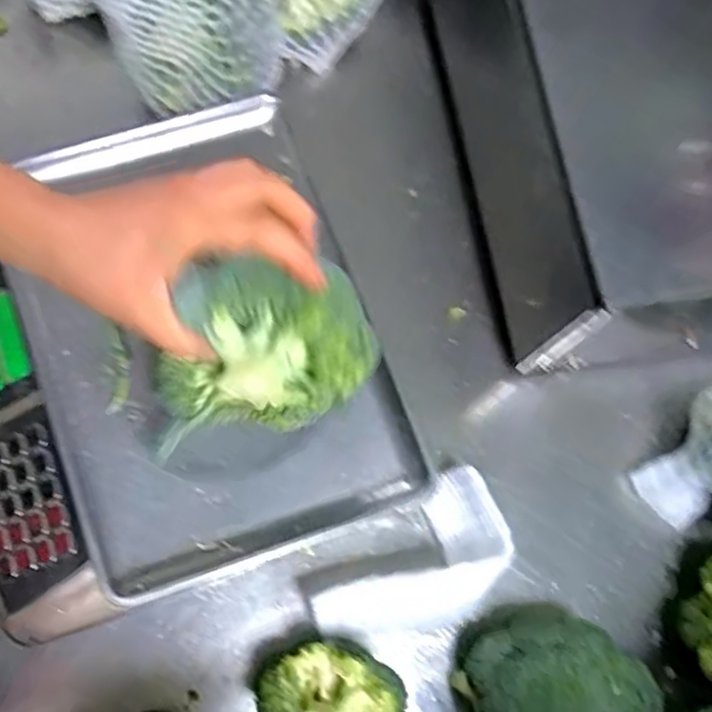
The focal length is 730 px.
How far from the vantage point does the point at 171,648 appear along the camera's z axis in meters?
0.553

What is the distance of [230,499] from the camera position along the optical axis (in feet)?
1.637

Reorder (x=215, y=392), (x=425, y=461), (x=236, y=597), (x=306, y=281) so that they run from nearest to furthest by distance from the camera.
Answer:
(x=306, y=281), (x=215, y=392), (x=425, y=461), (x=236, y=597)

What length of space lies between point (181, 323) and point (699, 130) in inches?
19.40

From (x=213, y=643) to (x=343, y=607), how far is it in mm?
113

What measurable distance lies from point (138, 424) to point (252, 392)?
126 mm

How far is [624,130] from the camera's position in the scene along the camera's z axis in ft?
2.315

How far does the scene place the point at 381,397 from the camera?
53.3cm

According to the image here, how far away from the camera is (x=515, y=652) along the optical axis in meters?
0.544

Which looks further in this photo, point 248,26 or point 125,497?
point 248,26

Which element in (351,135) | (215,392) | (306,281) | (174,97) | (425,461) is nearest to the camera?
(306,281)

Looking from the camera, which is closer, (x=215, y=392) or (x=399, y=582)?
(x=215, y=392)

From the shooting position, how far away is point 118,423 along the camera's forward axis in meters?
0.503

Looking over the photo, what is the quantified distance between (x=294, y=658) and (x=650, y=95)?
1.769 feet

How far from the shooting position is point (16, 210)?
1.227 feet

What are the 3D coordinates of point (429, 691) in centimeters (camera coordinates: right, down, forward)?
(5.9, 27.2, 57.8)

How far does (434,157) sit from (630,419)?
0.299 m

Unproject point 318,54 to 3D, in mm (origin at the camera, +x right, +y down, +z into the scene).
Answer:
(-38, -271, 708)

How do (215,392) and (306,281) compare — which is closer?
(306,281)

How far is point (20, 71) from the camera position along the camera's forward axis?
0.751 m

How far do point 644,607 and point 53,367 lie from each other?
51.8 cm

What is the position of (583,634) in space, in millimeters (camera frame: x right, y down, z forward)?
(167, 208, 549)

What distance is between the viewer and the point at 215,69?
0.615 m
